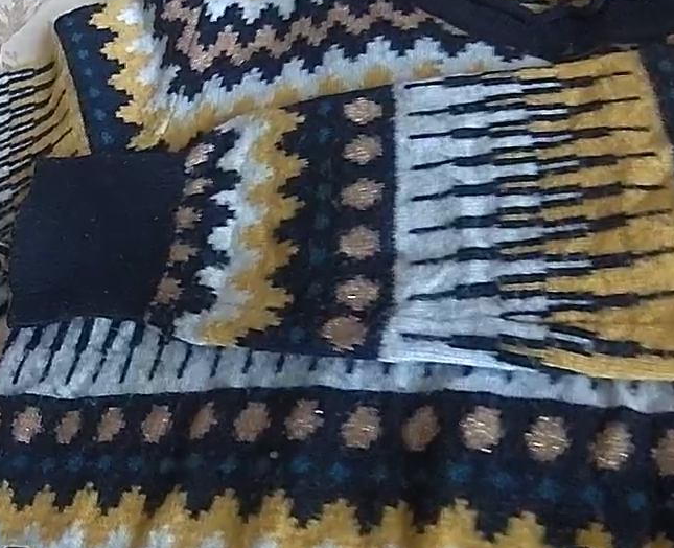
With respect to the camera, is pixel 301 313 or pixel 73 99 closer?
pixel 301 313

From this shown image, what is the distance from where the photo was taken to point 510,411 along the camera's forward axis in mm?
200

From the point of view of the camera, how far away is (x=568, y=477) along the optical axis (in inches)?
7.29

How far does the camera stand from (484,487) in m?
0.187

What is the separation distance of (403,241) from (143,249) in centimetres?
9.2

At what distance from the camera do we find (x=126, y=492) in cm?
22.1

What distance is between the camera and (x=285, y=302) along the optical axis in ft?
0.767

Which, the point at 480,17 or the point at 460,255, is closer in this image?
the point at 460,255

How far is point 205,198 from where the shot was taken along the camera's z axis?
266 millimetres

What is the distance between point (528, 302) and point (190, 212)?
11.9 centimetres

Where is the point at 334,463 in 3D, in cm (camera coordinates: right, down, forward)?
(0.0, 5.1, 20.5)

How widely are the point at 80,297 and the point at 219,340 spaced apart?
64mm

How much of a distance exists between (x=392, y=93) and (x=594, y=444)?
13.6 cm

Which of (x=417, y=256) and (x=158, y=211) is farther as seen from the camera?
(x=158, y=211)

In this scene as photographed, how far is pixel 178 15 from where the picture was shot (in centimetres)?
31.4

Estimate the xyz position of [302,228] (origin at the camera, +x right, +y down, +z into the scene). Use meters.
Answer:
(-0.011, -0.014, 0.246)

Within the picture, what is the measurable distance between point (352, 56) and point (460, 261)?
101 millimetres

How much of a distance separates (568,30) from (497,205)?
0.086m

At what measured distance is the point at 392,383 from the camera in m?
0.215

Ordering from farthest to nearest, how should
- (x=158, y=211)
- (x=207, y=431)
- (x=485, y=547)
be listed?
(x=158, y=211)
(x=207, y=431)
(x=485, y=547)

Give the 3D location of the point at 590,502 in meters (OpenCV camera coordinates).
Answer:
(0.063, 0.055, 0.180)

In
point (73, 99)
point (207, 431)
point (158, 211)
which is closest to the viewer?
point (207, 431)

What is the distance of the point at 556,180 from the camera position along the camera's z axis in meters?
0.227
